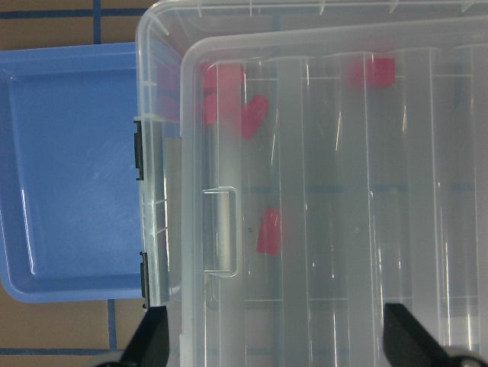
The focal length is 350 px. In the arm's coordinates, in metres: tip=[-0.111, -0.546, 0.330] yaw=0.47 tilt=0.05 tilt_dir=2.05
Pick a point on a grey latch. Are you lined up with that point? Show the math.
Grey latch: at (138, 154)
Going straight down, the gripper lands at: (257, 212)
Offset right in the image ≈ -0.110 m
Offset up in the image ≈ 0.078 m
Image right, in the arm's axes = (cos(yaw), sin(yaw)) = (cos(0.47), sin(0.47)) = (0.892, 0.453)
Image up, in the arm's axes = (-sin(yaw), cos(yaw)) = (-0.453, 0.892)
Move = offset right · image right + offset up · image up = -0.110 · (0.892, 0.453) + 0.078 · (-0.453, 0.892) = (-0.133, 0.020) m
New position = tip + move = (-0.111, -0.546) + (-0.133, 0.020) = (-0.244, -0.526) m
Length of the move = √((-0.133)² + 0.020²) = 0.134 m
Lined up (within 0.02 m)? 0.134 ≥ 0.02, so no
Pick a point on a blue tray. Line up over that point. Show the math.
Blue tray: at (69, 168)
Going straight down, the gripper lands at: (257, 212)
Offset right in the image ≈ -0.257 m
Offset up in the image ≈ 0.066 m
Image right, in the arm's axes = (cos(yaw), sin(yaw)) = (cos(0.47), sin(0.47)) = (0.892, 0.453)
Image up, in the arm's axes = (-sin(yaw), cos(yaw)) = (-0.453, 0.892)
Move = offset right · image right + offset up · image up = -0.257 · (0.892, 0.453) + 0.066 · (-0.453, 0.892) = (-0.259, -0.058) m
New position = tip + move = (-0.111, -0.546) + (-0.259, -0.058) = (-0.370, -0.604) m
Length of the move = √((-0.259)² + (-0.058)²) = 0.265 m
Lined up before the move (within 0.02 m)? 0.265 ≥ 0.02, so no
